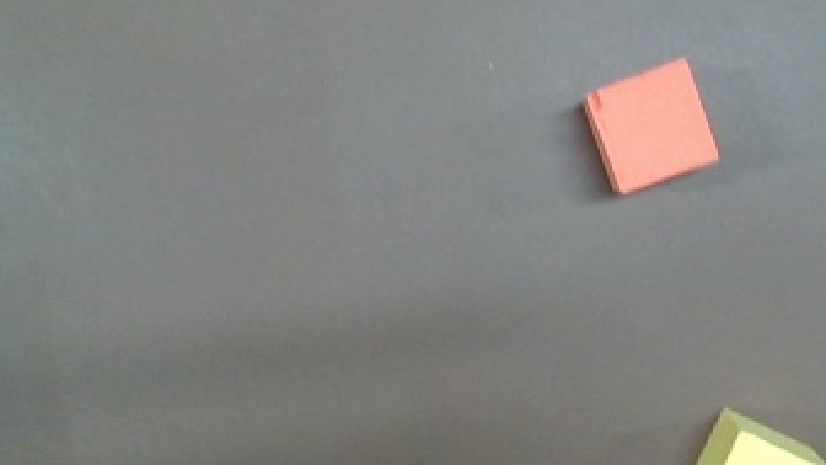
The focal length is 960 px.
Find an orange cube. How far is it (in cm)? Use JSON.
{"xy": [647, 119], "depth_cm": 52.8}
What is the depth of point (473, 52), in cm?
58.5
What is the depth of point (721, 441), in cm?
58.3
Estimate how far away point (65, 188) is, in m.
0.59
